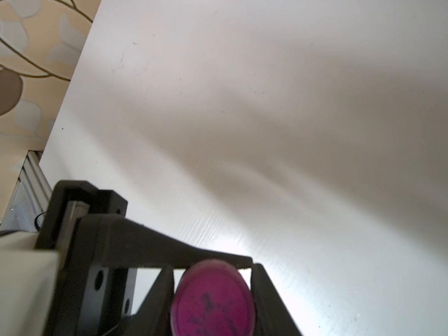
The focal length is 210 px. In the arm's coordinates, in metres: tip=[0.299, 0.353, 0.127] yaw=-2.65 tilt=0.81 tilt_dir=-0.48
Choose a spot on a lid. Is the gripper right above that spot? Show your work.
Lid: pixel (213, 303)
Spot straight below the gripper: (274, 240)
Offset right in the picture ≈ 0.013 m (measured parallel to the ground, though from here the point appears left of the landing spot)
Offset up in the picture ≈ 0.001 m
Picture right, in the arm's axes = (cos(yaw), sin(yaw)) = (cos(-2.65), sin(-2.65)) = (-0.882, -0.472)
Picture up, in the arm's axes = (-sin(yaw), cos(yaw)) = (0.472, -0.882)
Move = offset right · picture right + offset up · picture up = 0.013 · (-0.882, -0.472) + 0.001 · (0.472, -0.882) = (-0.011, -0.007) m
New position = tip + move = (0.299, 0.353) + (-0.011, -0.007) = (0.288, 0.346) m
Length of the move = √((-0.011)² + (-0.007)²) = 0.013 m
Lined up (within 0.02 m)? 0.013 < 0.02, so yes
